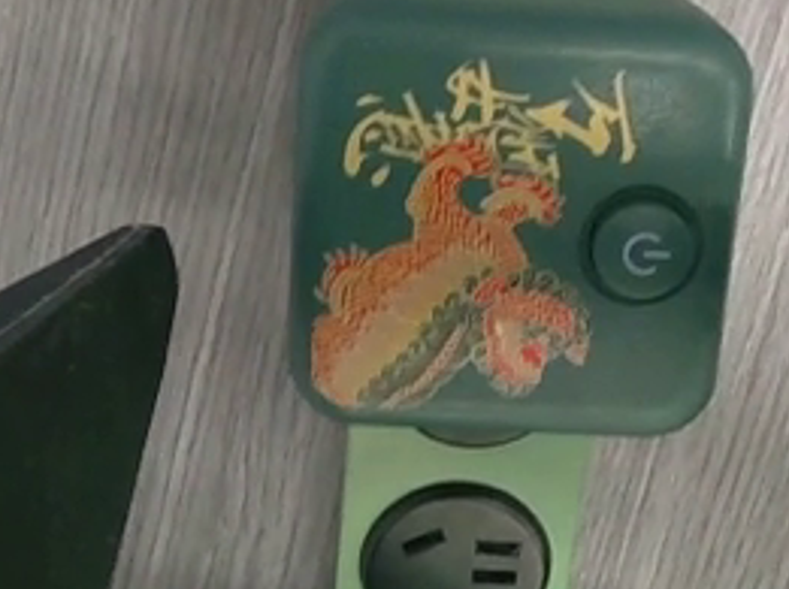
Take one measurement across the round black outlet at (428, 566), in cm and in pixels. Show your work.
Physical span ≈ 3.5 cm
Edges: (364, 566), (548, 566)
Apparent span = 548 − 364 = 184 px
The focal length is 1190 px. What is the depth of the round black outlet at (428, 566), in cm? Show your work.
Distance = focal length × physical span ÷ apparent span = 1190 × 3.5 ÷ 184 = 22.6 cm
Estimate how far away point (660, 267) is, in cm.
14.5
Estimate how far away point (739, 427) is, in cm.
25.6
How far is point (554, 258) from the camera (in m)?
0.145
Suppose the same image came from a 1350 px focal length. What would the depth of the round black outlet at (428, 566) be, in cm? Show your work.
Distance = focal length × physical span ÷ apparent span = 1350 × 3.5 ÷ 184 = 25.7 cm
